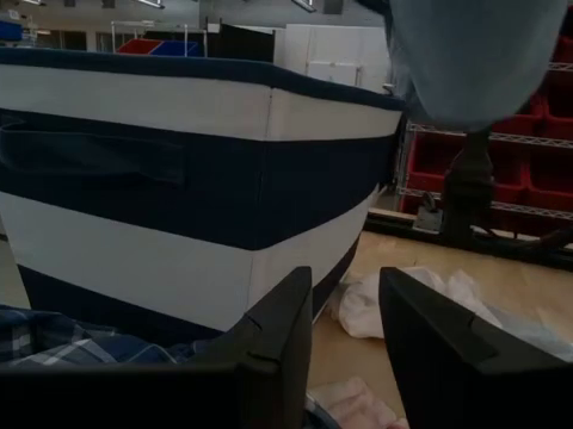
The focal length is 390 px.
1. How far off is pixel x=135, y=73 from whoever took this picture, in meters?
approximately 0.211 meters
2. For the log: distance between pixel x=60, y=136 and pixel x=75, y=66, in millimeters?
approximately 46 millimeters
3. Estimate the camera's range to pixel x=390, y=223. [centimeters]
approximately 78.1 centimeters
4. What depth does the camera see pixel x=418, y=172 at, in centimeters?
approximately 211.8 centimeters
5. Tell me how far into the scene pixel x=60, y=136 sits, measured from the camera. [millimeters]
approximately 209 millimeters
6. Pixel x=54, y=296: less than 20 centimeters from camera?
no
